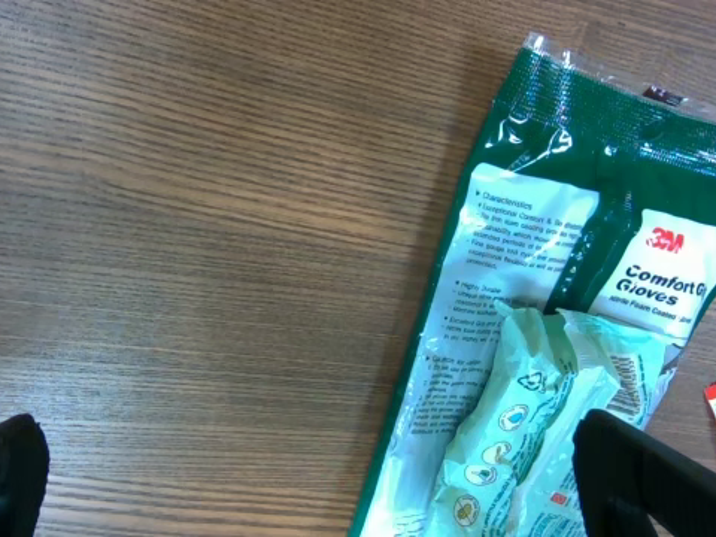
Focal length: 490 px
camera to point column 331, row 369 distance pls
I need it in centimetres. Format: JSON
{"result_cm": 20.5}
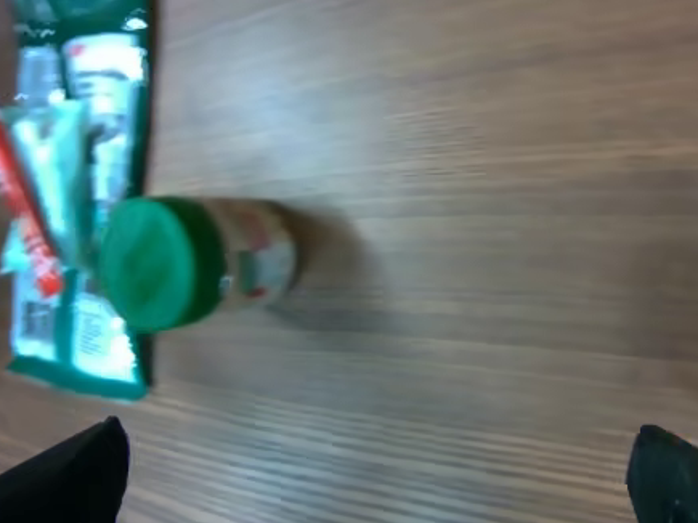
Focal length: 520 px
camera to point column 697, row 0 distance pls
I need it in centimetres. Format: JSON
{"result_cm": 20.3}
